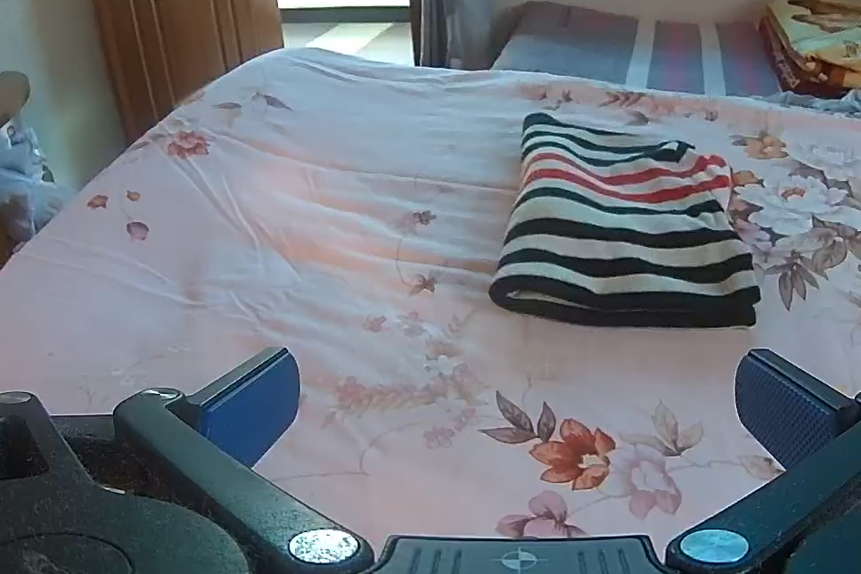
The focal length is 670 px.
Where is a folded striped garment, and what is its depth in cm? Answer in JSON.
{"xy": [623, 242], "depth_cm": 54.7}
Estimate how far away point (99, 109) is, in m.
1.958
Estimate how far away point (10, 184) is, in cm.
132.5
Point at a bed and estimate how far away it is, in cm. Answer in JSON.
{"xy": [271, 220], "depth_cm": 63.3}
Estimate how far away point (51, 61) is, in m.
1.711
